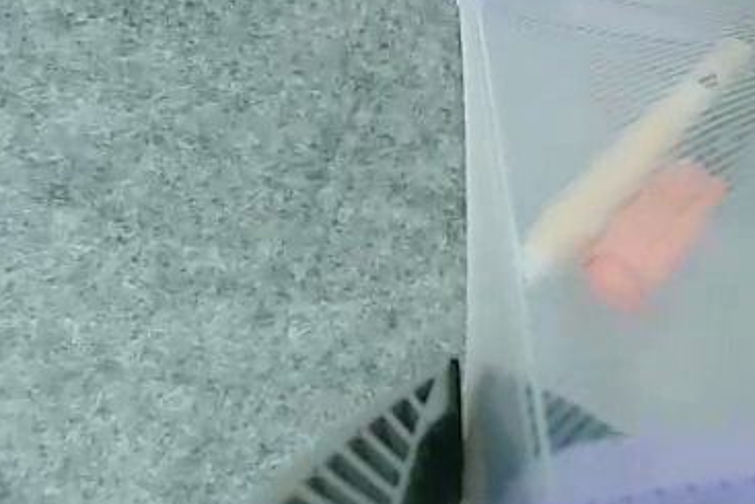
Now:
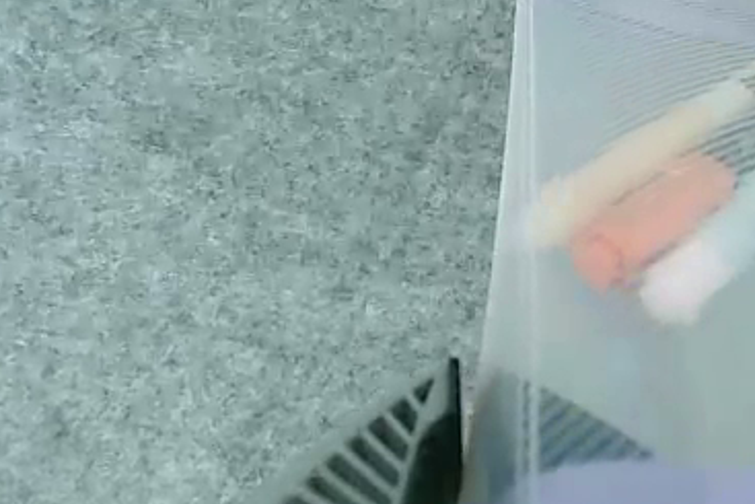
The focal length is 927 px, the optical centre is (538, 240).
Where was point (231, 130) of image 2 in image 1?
[131, 174]
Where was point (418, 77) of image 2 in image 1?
[308, 97]
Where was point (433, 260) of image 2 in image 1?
[348, 275]
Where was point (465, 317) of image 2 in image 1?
[388, 327]
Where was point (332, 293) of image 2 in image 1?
[253, 320]
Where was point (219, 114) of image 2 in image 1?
[117, 160]
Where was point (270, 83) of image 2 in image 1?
[163, 123]
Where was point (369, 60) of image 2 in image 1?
[258, 87]
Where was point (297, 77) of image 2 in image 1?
[189, 113]
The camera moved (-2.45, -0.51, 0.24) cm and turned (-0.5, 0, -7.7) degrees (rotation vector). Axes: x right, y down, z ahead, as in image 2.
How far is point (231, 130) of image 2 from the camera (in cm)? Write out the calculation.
Same point in image 1: (131, 174)
Lens distortion: small
Without the rotation = (131, 174) rotated by (0.5, 0, 7.7) degrees = (144, 112)
Shift in x = 144 − 231 = -87 px
Pixels from centre = 144 − 538 = -394 px
Depth = (focal length × move right − pixels from centre × move ahead) / shift = (927 × (-2.45) − (-394) × 0.24) / (-87) = (-2271.15 − (-94.56)) / (-87) = -2176.59 / (-87) = 25.0 cm
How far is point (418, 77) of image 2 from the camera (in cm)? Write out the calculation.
Same point in image 1: (308, 97)
Lens distortion: small
Without the rotation = (308, 97) rotated by (0.5, 0, 7.7) degrees = (329, 59)
Shift in x = 329 − 418 = -89 px
Pixels from centre = 329 − 538 = -209 px
Depth = (focal length × move right − pixels from centre × move ahead) / shift = (927 × (-2.45) − (-209) × 0.24) / (-89) = (-2271.15 − (-50.16)) / (-89) = -2220.99 / (-89) = 25.0 cm
